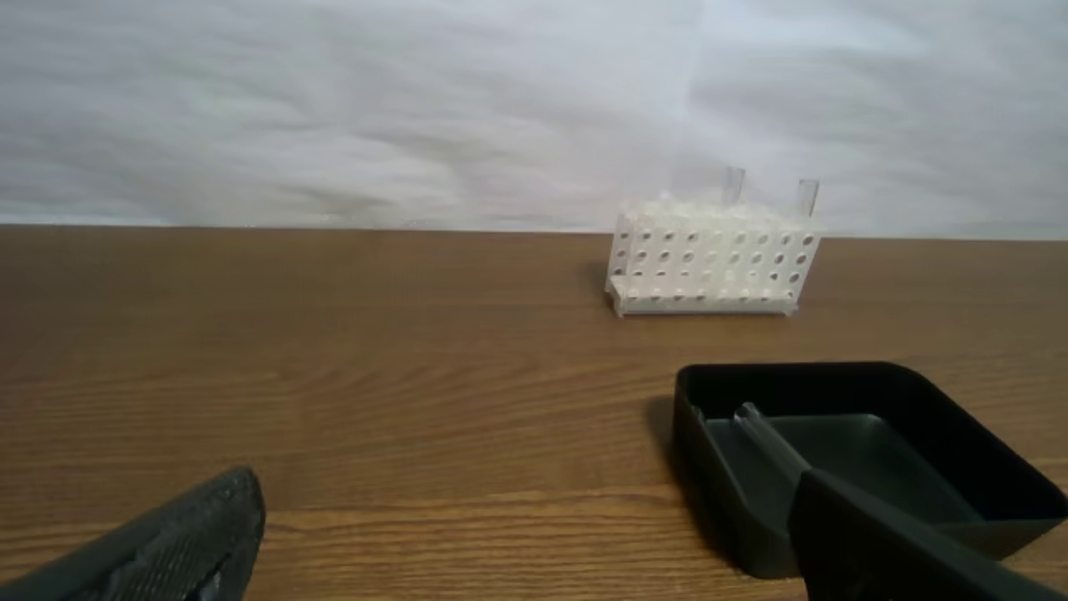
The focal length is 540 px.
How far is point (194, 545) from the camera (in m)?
0.079
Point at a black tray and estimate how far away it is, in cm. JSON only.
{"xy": [865, 418], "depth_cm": 39.0}
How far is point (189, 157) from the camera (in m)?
0.558
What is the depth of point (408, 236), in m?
0.612
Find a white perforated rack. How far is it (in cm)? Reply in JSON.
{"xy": [706, 257], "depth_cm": 47.8}
